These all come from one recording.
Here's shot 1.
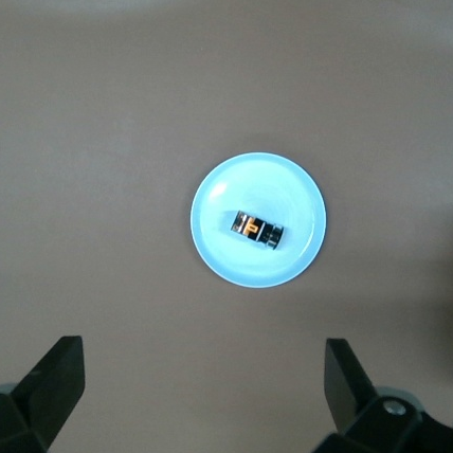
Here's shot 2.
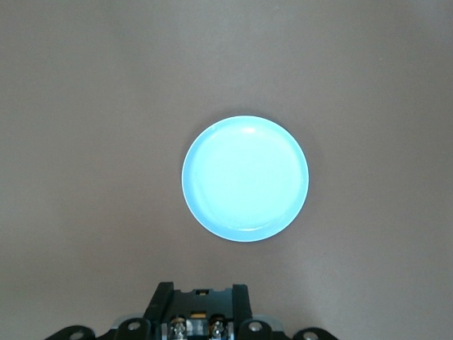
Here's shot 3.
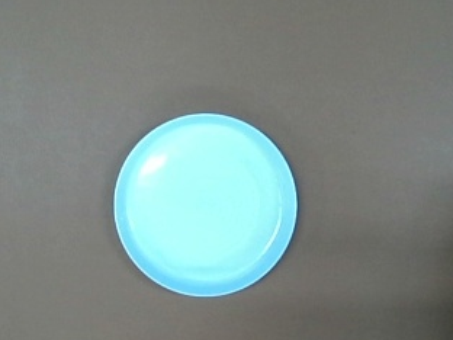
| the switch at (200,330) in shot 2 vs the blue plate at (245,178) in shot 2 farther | the blue plate |
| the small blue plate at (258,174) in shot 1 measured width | 187 mm |
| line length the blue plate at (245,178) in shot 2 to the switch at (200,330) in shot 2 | 361 mm |
